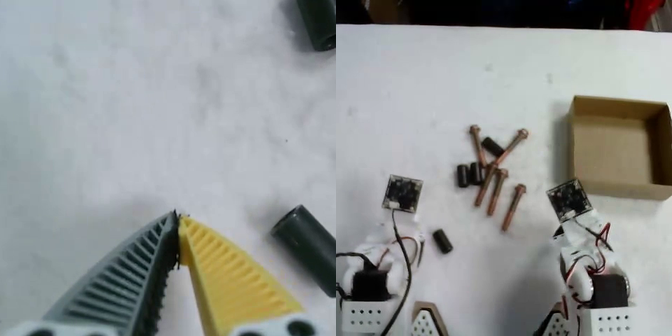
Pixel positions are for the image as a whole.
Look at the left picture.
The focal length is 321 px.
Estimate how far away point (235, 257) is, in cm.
10.3
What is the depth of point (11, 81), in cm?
16.2
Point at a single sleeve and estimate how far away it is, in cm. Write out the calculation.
Location: (316, 250)
Endpoints: (303, 265), (333, 237)
Span in pixels = √((333 - 303)² + (265 - 237)²) = 41 px
Actual span ≈ 1.6 cm
Distance = focal length × actual span / span in pixels = 321 × 1.6 / 41 = 12.5 cm
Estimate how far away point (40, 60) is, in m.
0.162
